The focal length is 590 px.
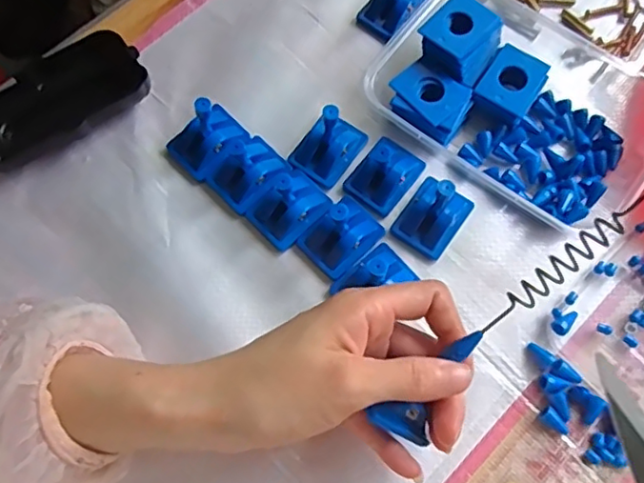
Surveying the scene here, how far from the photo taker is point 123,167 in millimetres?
375

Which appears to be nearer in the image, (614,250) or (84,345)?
(84,345)

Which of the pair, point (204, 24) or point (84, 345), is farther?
point (204, 24)

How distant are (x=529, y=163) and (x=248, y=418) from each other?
9.16 inches

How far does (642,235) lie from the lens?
35.5cm

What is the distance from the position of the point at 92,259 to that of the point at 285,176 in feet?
0.408

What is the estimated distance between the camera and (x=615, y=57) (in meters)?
0.396

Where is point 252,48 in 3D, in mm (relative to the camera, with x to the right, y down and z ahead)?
(-46, -130, 398)

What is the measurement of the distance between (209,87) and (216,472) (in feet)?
0.780

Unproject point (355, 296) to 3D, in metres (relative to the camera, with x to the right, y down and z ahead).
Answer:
(0.016, 0.026, 0.277)

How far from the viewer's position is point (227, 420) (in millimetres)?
250

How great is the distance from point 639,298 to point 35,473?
1.068ft

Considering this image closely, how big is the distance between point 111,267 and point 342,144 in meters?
0.156

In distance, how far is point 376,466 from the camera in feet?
1.009

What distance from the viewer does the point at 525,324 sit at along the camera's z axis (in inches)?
13.27

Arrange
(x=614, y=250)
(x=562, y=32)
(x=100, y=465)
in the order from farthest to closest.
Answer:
(x=562, y=32) > (x=614, y=250) > (x=100, y=465)

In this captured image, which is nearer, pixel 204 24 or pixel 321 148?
pixel 321 148

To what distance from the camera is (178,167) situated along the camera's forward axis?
0.374 metres

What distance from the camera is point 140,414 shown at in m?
0.256

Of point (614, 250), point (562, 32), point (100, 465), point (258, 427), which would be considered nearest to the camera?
point (258, 427)

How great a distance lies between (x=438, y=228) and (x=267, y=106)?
0.136m

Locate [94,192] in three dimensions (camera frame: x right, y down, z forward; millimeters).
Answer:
(-141, -30, 368)

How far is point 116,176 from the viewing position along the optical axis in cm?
37.2
